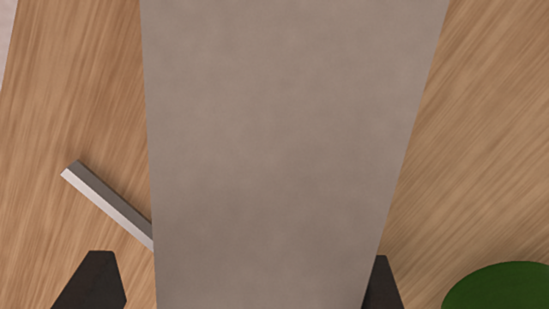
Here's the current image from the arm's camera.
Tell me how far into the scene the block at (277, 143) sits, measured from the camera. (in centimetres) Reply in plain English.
The block at (277, 143) appears at a camera distance of 7 cm.
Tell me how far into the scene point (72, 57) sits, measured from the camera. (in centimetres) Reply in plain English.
Point (72, 57) appears at a camera distance of 12 cm.
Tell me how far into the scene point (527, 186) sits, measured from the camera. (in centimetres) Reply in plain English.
Point (527, 186) appears at a camera distance of 13 cm.
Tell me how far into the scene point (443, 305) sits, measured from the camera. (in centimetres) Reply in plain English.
Point (443, 305) appears at a camera distance of 15 cm.
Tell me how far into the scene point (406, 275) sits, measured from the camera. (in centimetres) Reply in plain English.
Point (406, 275) appears at a camera distance of 15 cm.
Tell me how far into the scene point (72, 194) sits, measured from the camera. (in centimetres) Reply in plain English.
Point (72, 194) appears at a camera distance of 14 cm.
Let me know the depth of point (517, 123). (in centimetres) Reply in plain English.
Point (517, 123) lies at roughly 12 cm from the camera.
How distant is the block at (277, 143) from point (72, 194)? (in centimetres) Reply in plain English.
The real-world distance between point (72, 194) and the block at (277, 143) is approximately 11 cm.
